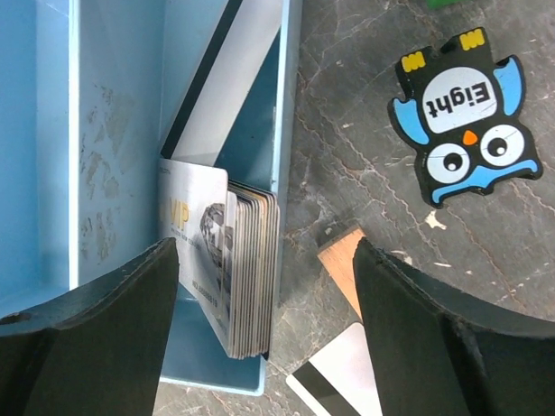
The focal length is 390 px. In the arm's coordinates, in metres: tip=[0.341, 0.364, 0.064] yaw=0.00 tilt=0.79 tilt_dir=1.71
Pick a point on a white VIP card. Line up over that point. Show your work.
White VIP card: at (334, 380)
Where the gripper would land: (265, 244)
Error right in the picture ~ 0.029 m
Error up in the picture ~ -0.086 m
Picture right, in the arm's axes = (cos(yaw), sin(yaw)) = (cos(0.00), sin(0.00)) = (1.000, 0.000)
Picture up, in the arm's axes = (-sin(yaw), cos(yaw)) = (0.000, 1.000)
Move = error right * picture right + error up * picture up = 0.029 * (1.000, 0.000) + (-0.086) * (0.000, 1.000) = (0.029, -0.086) m
New position = tip + move = (0.341, 0.364) + (0.029, -0.086) = (0.370, 0.278) m
Distance to move = sqrt(0.029**2 + (-0.086)**2) = 0.091 m
Lined up before moving (within 0.02 m)? 0.091 >= 0.02, so no
